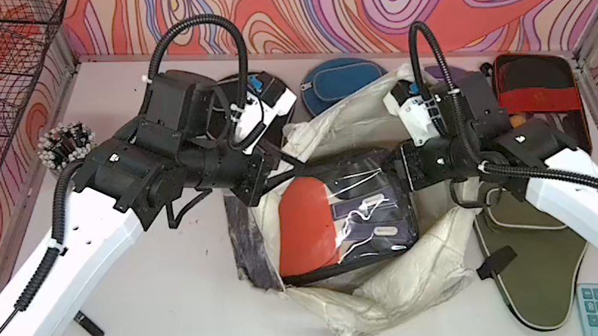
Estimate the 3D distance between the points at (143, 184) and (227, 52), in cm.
79.2
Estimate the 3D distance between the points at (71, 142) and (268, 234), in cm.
40.0
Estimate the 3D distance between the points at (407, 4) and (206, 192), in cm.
70.4
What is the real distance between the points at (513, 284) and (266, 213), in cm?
45.8
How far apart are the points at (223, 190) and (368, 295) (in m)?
0.31
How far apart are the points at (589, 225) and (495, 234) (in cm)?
43.3
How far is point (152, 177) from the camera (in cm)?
49.6
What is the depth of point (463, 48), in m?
1.25
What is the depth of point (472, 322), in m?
0.86
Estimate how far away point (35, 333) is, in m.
0.41
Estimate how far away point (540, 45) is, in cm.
126.2
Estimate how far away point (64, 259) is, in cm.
44.8
